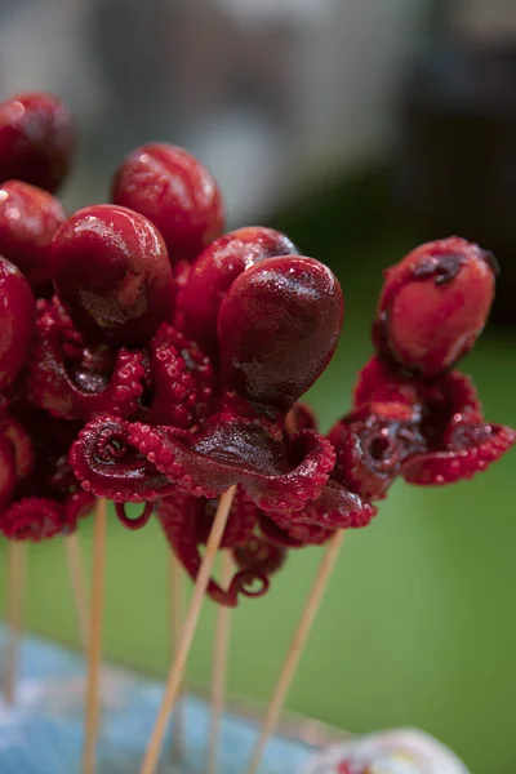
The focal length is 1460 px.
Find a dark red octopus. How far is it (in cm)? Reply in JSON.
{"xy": [249, 406], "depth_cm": 31.2}
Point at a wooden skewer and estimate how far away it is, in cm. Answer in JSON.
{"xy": [187, 634], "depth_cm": 33.1}
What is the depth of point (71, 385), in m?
0.322
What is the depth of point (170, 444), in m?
0.298
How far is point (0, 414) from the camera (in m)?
0.327
